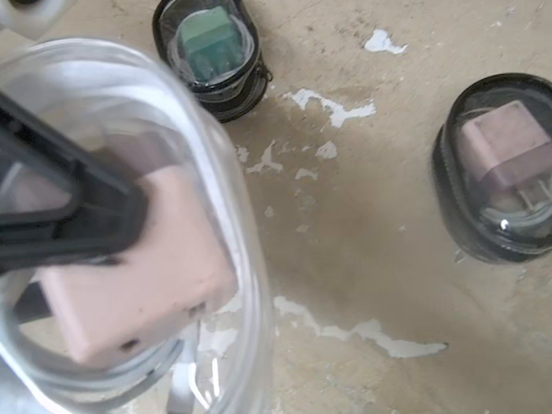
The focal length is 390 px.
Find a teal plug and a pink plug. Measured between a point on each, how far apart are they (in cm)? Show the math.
Teal plug: pixel (208, 39), depth ≈ 29.1 cm
Pink plug: pixel (144, 289), depth ≈ 8.8 cm
Difference across the image ≈ 15.6 cm
Depth difference = 29.1 - 8.8 = 20.3 cm
Total distance = sqrt(difference across the image^2 + depth difference^2) = sqrt(15.6^2 + 20.3^2) = 25.6 cm
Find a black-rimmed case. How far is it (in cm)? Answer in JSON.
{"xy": [234, 103], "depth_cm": 28.9}
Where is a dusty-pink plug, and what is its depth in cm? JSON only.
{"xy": [499, 156], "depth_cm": 22.5}
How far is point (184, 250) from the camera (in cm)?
9.2
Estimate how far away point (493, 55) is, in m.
0.284
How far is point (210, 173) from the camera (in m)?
0.098
